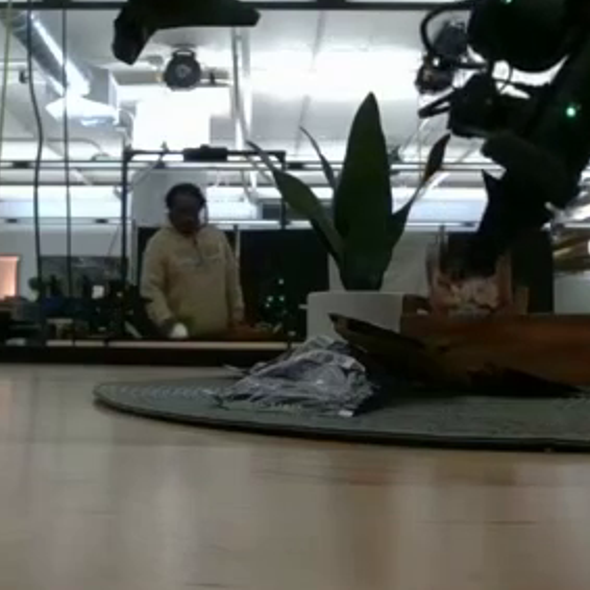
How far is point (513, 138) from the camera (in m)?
0.443
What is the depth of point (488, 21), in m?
0.524
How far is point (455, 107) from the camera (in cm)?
51.5
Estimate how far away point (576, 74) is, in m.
0.486
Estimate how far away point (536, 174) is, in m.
0.437
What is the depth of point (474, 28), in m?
0.537
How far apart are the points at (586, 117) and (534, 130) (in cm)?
3.5
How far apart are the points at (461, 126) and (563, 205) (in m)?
0.122
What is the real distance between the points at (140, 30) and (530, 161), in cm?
30.1
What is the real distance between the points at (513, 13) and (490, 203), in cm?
14.2
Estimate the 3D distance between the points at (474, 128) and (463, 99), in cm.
2.4
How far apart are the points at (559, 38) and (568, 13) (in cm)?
2.0
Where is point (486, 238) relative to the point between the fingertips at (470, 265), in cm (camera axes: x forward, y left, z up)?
-1.6, -0.8, 2.1
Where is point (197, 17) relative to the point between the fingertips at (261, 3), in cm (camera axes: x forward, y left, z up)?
0.5, 4.5, -0.8
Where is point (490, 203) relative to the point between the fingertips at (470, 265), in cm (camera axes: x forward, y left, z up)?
-2.7, -0.7, 4.8
